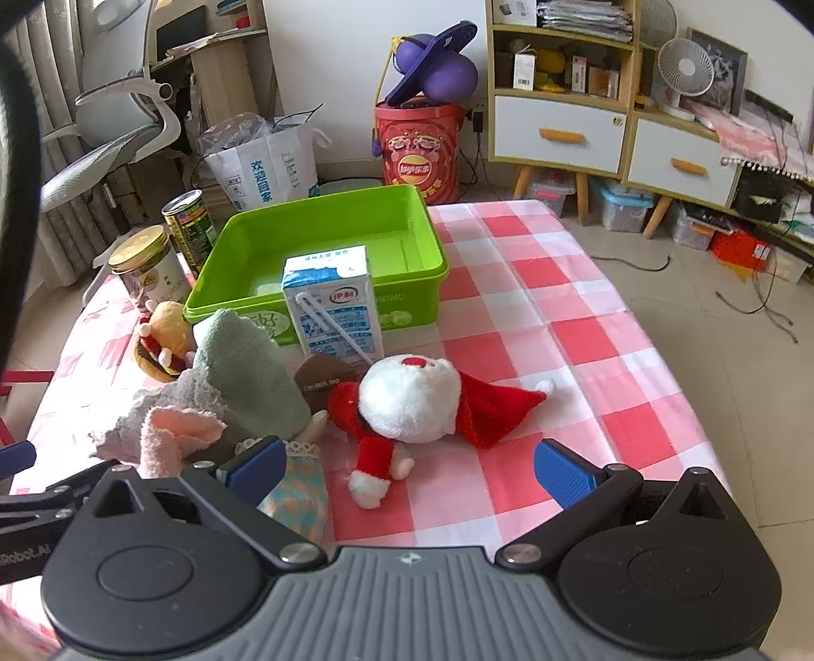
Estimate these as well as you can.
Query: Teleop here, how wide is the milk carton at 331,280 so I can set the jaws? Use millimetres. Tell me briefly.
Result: Close to 64 millimetres.
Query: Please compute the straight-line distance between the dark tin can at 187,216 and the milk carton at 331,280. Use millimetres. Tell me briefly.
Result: About 246 millimetres apart.
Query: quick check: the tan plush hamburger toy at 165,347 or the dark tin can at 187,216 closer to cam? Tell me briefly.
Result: It looks like the tan plush hamburger toy is nearer.
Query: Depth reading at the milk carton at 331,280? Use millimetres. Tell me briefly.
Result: Its depth is about 259 millimetres.
